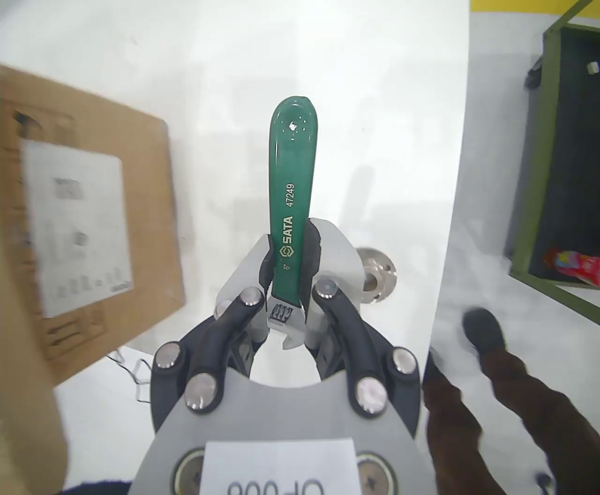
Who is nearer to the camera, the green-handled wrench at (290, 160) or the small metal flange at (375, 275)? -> green-handled wrench
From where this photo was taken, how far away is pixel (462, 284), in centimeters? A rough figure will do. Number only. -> 75
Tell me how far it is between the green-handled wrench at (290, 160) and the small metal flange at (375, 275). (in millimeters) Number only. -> 143
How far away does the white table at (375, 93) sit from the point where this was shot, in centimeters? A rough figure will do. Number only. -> 20
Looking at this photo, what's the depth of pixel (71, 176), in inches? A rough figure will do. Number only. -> 7
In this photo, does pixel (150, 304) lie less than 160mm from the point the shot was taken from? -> no
